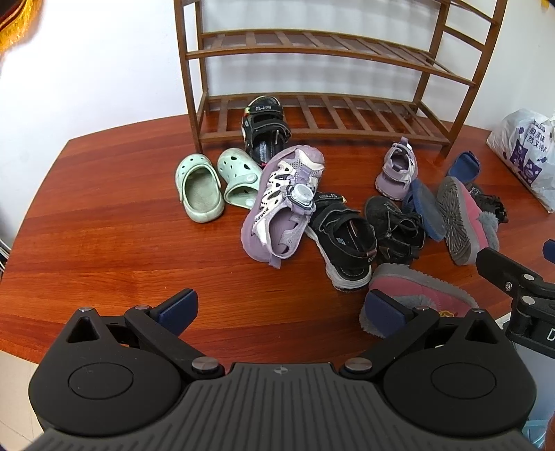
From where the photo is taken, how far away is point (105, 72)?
509mm

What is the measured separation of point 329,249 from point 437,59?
74.4 cm

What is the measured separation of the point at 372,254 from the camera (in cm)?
33.6

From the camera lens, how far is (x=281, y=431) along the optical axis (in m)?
0.039

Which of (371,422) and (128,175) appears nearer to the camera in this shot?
(371,422)

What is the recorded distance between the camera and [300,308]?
375 millimetres

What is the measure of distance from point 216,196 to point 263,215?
0.479 ft

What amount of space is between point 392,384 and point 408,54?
748 millimetres

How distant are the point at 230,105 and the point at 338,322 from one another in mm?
647

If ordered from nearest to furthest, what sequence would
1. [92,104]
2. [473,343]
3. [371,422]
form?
[371,422]
[473,343]
[92,104]

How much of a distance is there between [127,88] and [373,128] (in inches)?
28.61

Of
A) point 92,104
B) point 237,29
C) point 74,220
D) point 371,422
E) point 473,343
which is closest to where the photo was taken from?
point 371,422

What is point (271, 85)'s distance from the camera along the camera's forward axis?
662mm

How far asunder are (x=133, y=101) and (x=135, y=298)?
1.915 ft

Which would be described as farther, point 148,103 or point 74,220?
point 148,103

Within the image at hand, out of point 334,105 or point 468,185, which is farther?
point 334,105

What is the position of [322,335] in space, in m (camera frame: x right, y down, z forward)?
(0.057, 0.154, 0.351)

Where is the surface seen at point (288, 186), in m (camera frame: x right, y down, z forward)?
(0.006, -0.058, 0.354)

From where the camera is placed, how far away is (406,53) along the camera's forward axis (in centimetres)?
52.6

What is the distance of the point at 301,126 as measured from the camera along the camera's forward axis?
0.659m

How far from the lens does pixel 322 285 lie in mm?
399

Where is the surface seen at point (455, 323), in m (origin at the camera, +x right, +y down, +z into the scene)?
(0.066, 0.036, 0.079)

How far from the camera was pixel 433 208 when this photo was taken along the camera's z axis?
414mm
